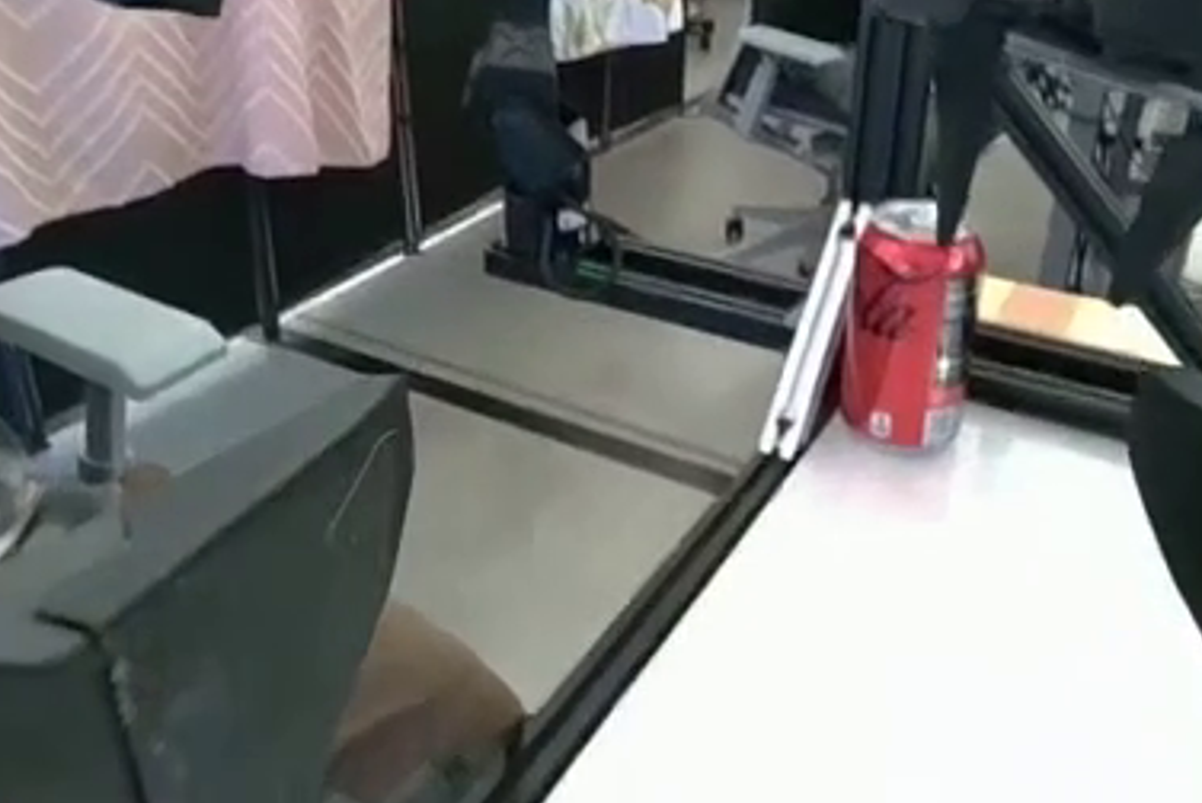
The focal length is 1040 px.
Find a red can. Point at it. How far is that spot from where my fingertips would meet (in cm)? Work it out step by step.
Where the fingertips would meet: pixel (779, 435), depth ≈ 10.9 cm
Red can: pixel (912, 273), depth ≈ 50.6 cm
Forward = object depth - fingertip depth = 50.6 - 10.9 = 39.7 cm
Right of the fingertips ≈ 10.4 cm
Down from the fingertips ≈ -1.1 cm
Total distance = √(forward² + right² + down²) = √(39.7² + 10.4² + (-1.1)²) = 41.1 cm
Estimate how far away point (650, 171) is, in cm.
336.1
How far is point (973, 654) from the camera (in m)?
0.425
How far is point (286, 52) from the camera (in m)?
2.137
